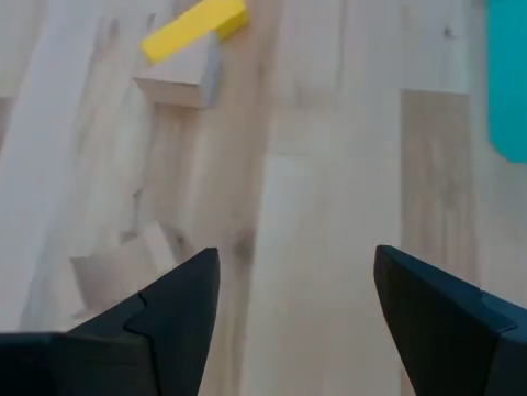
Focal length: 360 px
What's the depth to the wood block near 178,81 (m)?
0.213 m
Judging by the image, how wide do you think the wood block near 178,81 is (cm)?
3.7 cm
